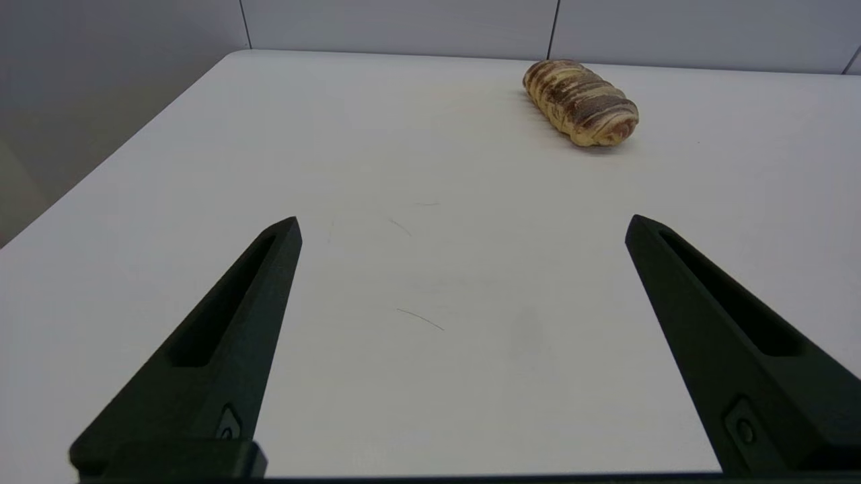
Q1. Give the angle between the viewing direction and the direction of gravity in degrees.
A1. 49 degrees

